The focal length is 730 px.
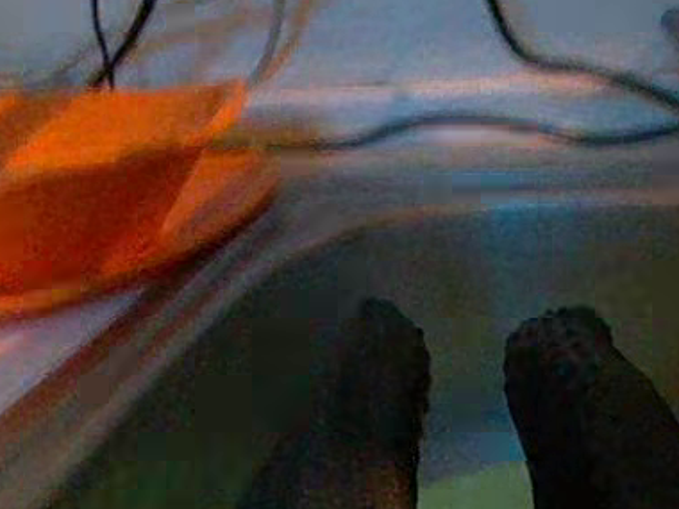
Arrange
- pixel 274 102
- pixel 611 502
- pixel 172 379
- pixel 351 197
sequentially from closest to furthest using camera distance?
pixel 611 502
pixel 172 379
pixel 351 197
pixel 274 102

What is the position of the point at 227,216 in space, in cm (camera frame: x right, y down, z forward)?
(-5.4, -1.8, 36.4)

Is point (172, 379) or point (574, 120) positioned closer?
point (172, 379)

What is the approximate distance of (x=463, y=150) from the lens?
42.1 cm

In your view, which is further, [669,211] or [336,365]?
[669,211]

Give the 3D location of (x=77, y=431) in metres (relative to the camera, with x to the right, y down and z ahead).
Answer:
(-0.080, 0.055, 0.229)

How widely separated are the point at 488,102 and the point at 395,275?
5.39 inches

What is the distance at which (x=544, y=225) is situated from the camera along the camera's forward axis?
349 mm

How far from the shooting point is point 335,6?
0.450 meters

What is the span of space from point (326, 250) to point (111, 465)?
6.06 inches

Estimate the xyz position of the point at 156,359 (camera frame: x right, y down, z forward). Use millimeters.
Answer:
(-66, 38, 267)

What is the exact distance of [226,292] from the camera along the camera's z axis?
31.5 cm

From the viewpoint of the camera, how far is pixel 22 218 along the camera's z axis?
0.273m

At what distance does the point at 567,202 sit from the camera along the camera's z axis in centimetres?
34.6

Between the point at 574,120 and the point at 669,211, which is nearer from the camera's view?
the point at 669,211

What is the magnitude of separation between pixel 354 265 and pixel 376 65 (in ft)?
0.521

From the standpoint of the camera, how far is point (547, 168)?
14.90 inches

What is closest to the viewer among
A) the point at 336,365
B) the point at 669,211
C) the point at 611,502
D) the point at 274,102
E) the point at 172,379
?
the point at 611,502

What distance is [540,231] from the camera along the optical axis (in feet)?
1.149

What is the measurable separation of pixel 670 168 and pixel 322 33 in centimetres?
22.8

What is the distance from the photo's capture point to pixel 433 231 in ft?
1.190

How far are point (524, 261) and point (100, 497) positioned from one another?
0.221m

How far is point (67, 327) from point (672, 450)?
254mm
